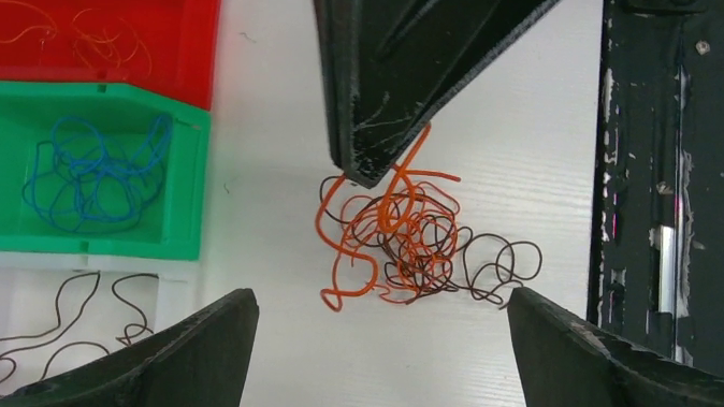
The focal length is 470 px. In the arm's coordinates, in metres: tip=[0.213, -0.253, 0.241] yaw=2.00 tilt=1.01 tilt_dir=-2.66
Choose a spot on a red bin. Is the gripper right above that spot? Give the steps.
Red bin: at (77, 39)
Going straight down, the gripper lands at: (407, 297)
Offset right in the image ≈ -0.291 m
Offset up in the image ≈ 0.229 m
Image right, in the arm's axes = (cos(yaw), sin(yaw)) = (cos(2.00), sin(2.00)) = (-0.416, 0.909)
Image up, in the arm's axes = (-sin(yaw), cos(yaw)) = (-0.909, -0.416)
Move = offset right · image right + offset up · image up = -0.291 · (-0.416, 0.909) + 0.229 · (-0.909, -0.416) = (-0.087, -0.360) m
Goal = tip + move = (0.213, -0.253) + (-0.087, -0.360) = (0.126, -0.613) m
Length of the move = √((-0.087)² + (-0.360)²) = 0.370 m
Lined up (within 0.02 m)? 0.370 ≥ 0.02, so no
